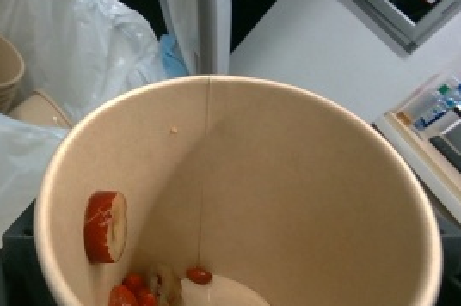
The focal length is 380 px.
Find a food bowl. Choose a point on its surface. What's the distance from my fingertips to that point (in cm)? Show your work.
Where the fingertips would meet: at (212, 188), depth ≈ 11.2 cm
Food bowl: at (276, 198), depth ≈ 11.9 cm
Forward = object depth − fingertip depth = 11.9 − 11.2 = 0.7 cm
Right of the fingertips ≈ 2.1 cm
Down from the fingertips ≈ 0.4 cm
Straight-line distance = √(forward² + right² + down²) = √(0.7² + 2.1² + 0.4²) = 2.2 cm
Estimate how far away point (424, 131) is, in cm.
141.5
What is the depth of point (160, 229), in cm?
13.5
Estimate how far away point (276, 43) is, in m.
1.63
